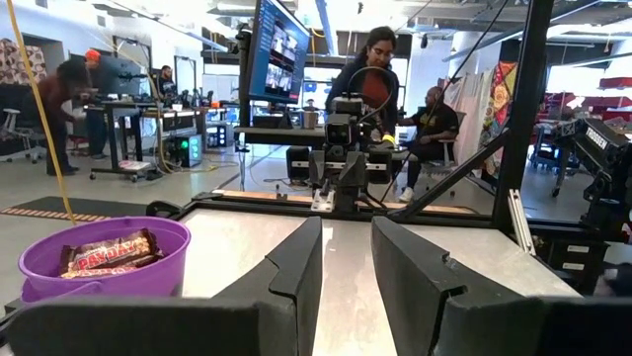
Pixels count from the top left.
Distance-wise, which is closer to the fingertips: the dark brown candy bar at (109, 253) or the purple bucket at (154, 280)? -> It would be the purple bucket.
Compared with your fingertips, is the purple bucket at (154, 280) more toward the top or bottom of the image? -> The purple bucket at (154, 280) is nearer the bottom of the image than the fingertips.
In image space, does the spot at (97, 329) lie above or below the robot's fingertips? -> The spot at (97, 329) appears below the robot's fingertips in the image.
